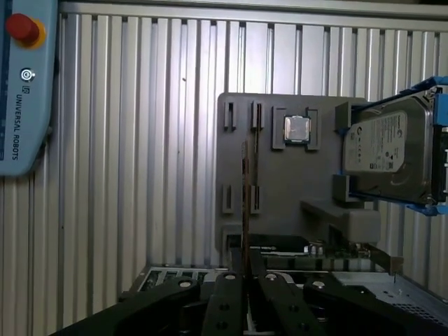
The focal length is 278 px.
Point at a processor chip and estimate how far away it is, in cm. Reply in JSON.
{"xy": [297, 129], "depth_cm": 36.1}
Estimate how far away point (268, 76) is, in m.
0.378
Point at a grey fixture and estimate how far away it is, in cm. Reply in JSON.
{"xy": [280, 182], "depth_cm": 37.4}
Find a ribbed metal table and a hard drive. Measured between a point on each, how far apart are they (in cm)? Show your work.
Ribbed metal table: at (141, 176), depth ≈ 37.4 cm
Hard drive: at (381, 150), depth ≈ 29.1 cm
Offset in the image plane ≈ 28.1 cm
Depth offset = 37.4 - 29.1 = 8.3 cm
Distance = √(offset in the image plane² + depth offset²) = √(28.1² + 8.3²) = 29.3 cm
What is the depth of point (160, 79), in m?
0.372
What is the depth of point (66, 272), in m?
0.374
